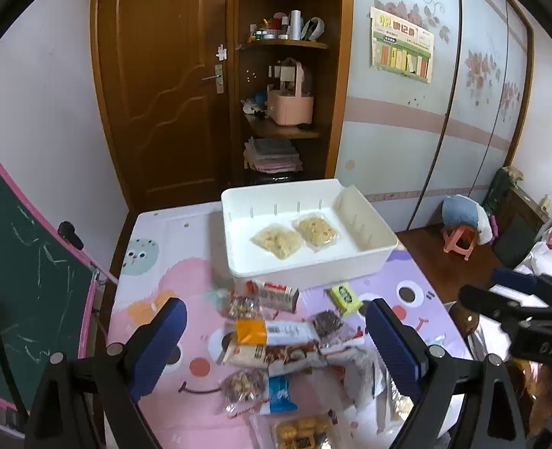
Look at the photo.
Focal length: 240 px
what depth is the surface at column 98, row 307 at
929 mm.
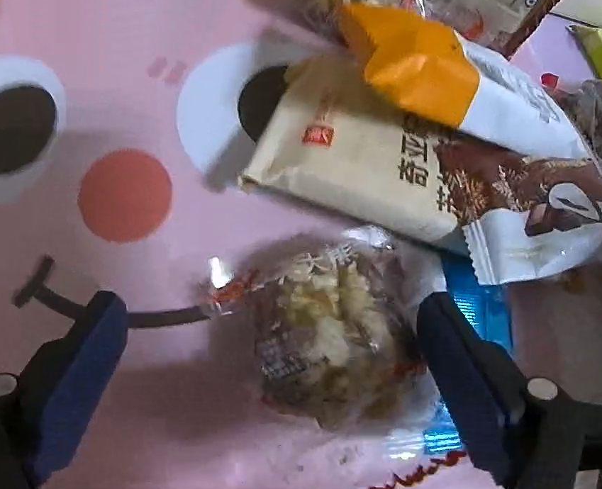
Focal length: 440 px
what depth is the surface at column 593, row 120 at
164 mm.
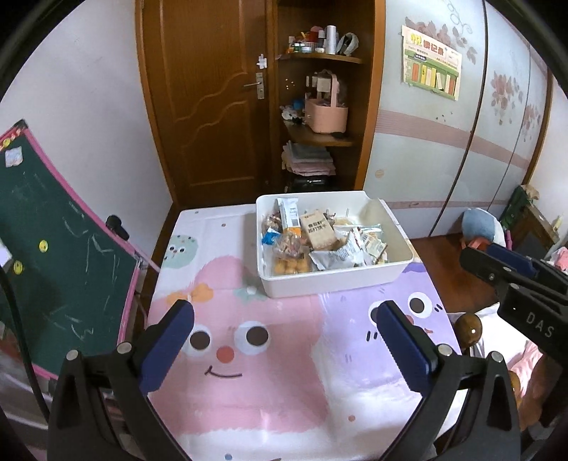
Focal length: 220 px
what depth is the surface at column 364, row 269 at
380 mm.
